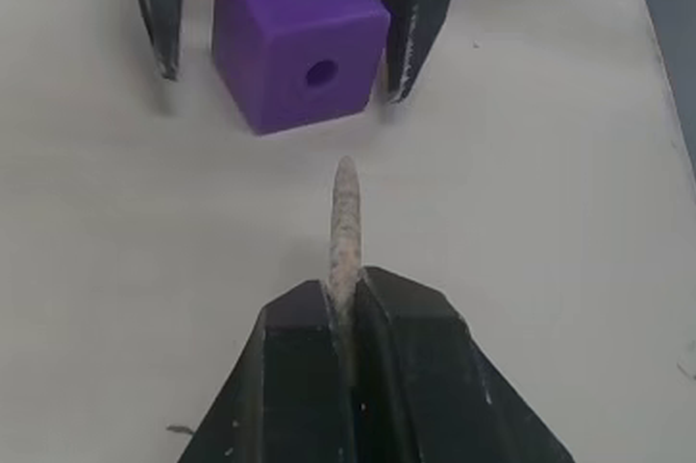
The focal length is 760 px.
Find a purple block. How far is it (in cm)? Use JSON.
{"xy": [300, 22], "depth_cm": 15.5}
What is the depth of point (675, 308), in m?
0.157
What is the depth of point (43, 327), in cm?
13.5
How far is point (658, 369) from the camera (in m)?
0.147
